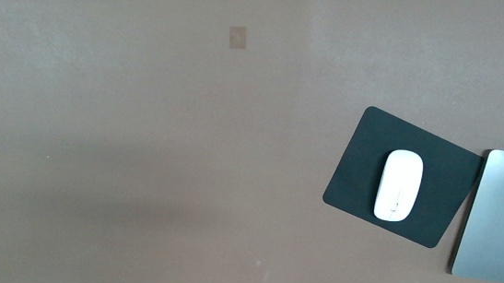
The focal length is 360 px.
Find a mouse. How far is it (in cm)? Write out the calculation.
Position in the image: (400, 184)
Edges: (390, 220), (408, 150)
Span in pixels = √((408 - 390)² + (220 - 150)²) = 72 px
Actual span ≈ 10.9 cm
Depth = focal length · actual span / span in pixels = 360 · 10.9 / 72 = 54.5 cm
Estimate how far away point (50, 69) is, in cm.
52.9
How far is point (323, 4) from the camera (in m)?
0.495
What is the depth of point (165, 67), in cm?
52.3
